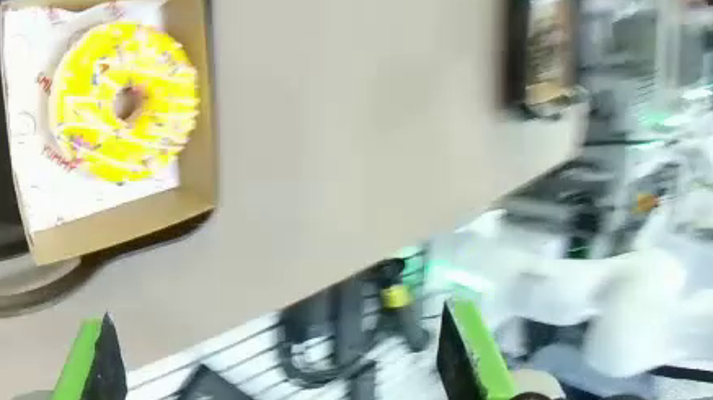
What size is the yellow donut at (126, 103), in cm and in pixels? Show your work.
Real span ≈ 9.0 cm
Opposite edges: (89, 169), (158, 31)
Span in pixels = sqrt((158 - 89)^2 + (169 - 31)^2) = 154 px
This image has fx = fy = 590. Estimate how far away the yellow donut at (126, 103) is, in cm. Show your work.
Depth = focal length * real span / span in pixels = 590 * 9.0 / 154 = 34.5 cm
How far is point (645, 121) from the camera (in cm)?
211.1
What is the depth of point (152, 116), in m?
0.342
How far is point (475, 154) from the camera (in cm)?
69.8
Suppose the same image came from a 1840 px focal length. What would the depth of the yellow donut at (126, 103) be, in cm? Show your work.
Depth = focal length * real span / span in pixels = 1840 * 9.0 / 154 = 107.5 cm
